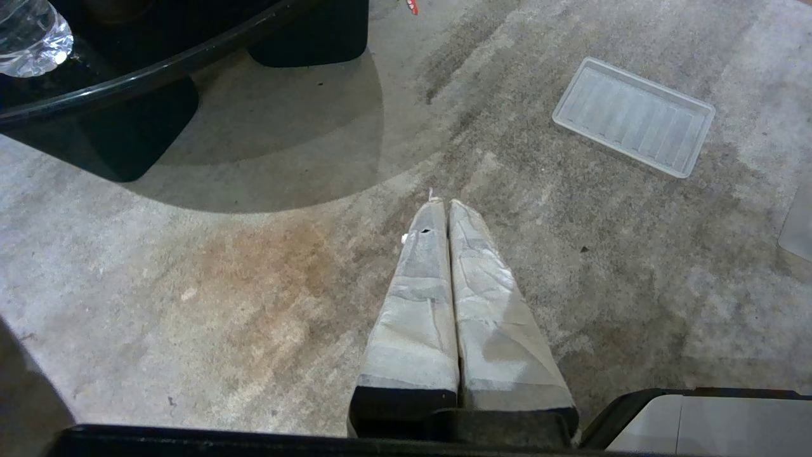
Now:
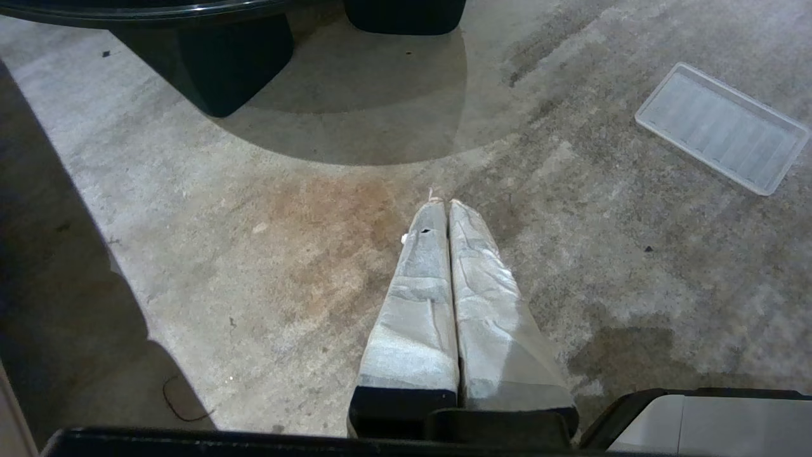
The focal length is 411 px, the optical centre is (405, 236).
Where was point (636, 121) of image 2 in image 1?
[554, 121]
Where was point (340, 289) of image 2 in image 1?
[281, 344]
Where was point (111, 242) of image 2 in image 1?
[25, 338]
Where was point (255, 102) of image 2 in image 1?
[166, 159]
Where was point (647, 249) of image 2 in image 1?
[583, 249]
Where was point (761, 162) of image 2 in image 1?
[676, 144]
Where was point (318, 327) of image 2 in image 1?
[264, 389]
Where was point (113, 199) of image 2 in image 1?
[21, 289]
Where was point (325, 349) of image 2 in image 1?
[274, 412]
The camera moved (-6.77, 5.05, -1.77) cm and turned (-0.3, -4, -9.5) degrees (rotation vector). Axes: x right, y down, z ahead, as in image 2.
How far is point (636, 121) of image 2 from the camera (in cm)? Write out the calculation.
Same point in image 1: (554, 121)
Lens distortion: small
With the camera's turn undone = (554, 121) rotated by (0.3, 4, 9.5) degrees = (605, 145)
Parallax in x = 605 - 636 = -31 px
Pixels from centre = 605 - 405 = 200 px
Depth = (focal length * move right - pixels from centre * move ahead) / parallax = (411 * (-6.77) - 200 * (-1.77)) / (-31) = (-2782.47 - (-354)) / (-31) = -2428.47 / (-31) = 78.3 cm
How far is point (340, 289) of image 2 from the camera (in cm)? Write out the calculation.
Same point in image 1: (281, 344)
Lens distortion: small
With the camera's turn undone = (281, 344) rotated by (0.3, 4, 9.5) degrees = (296, 320)
Parallax in x = 296 - 340 = -44 px
Pixels from centre = 296 - 405 = -109 px
Depth = (focal length * move right - pixels from centre * move ahead) / parallax = (411 * (-6.77) - (-109) * (-1.77)) / (-44) = (-2782.47 - 192.93) / (-44) = -2975.4 / (-44) = 67.6 cm
